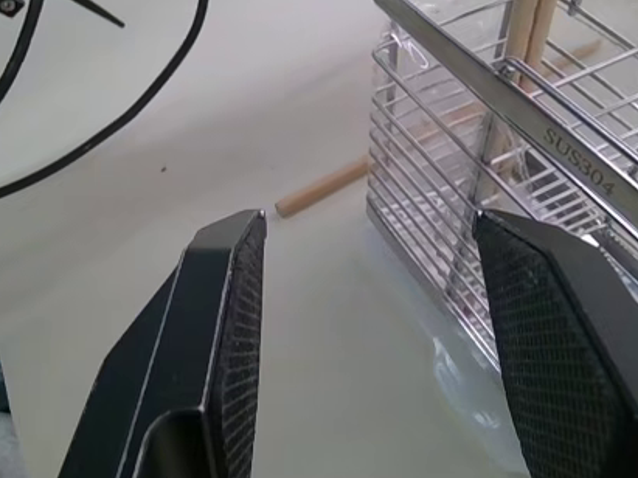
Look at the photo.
Prompt: is pixel (506,33) closer than 4.1 inches to the camera
Response: no

Prompt: Estimate the camera's range to pixel (464,61). [inches] Round it.
Response: around 7 inches

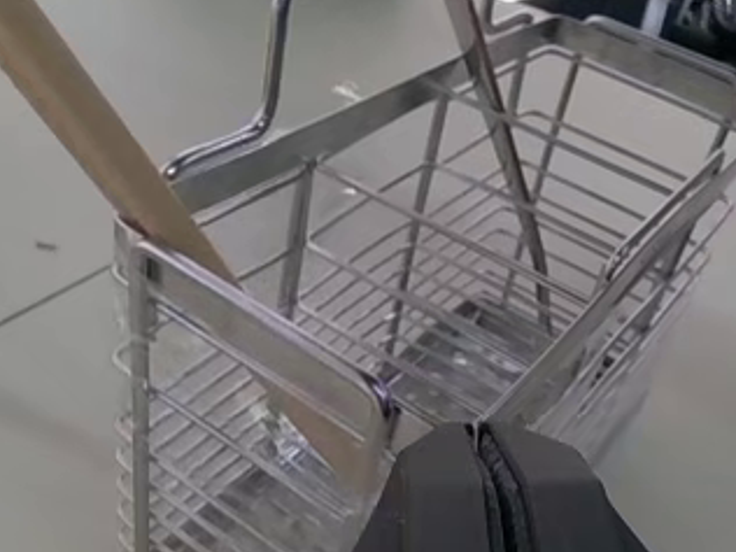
Prompt: is pixel (224,276) closer than 20 inches to the camera
Response: yes

Prompt: Estimate the camera's range to pixel (532,522). [inches] Round it.
Response: around 3 inches

